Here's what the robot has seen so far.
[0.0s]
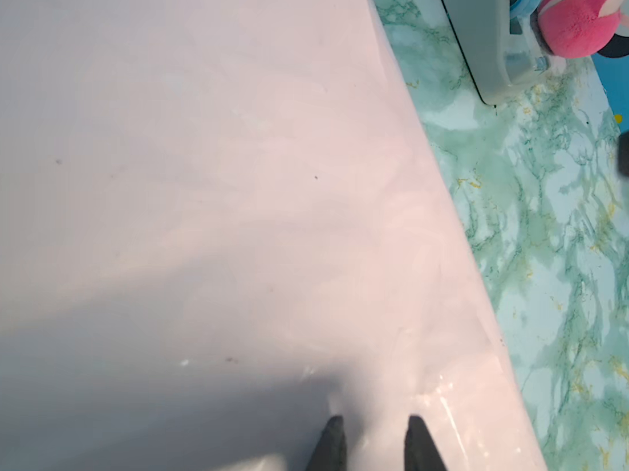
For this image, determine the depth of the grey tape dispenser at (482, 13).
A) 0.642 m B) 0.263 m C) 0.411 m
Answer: B
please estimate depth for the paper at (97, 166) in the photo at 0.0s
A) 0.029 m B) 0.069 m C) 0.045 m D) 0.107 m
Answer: D
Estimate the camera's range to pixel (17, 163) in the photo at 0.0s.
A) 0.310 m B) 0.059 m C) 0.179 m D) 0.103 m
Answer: D
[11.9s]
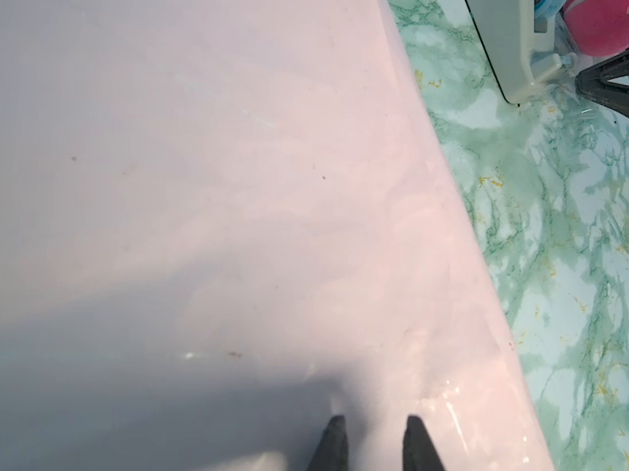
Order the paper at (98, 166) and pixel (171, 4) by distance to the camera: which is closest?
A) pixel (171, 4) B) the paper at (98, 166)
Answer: B
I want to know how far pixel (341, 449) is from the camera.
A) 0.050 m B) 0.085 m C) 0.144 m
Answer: B
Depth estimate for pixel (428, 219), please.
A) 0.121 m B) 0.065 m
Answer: A
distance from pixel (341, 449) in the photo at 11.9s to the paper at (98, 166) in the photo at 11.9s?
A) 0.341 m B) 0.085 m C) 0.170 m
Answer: B
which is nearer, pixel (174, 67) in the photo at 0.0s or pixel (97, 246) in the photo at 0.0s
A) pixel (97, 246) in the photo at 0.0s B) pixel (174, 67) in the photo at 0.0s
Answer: A
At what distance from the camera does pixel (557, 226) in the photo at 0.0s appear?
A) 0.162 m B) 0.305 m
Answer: B
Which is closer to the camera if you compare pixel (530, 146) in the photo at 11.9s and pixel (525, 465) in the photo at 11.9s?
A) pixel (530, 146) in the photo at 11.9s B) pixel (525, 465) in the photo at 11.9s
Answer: B
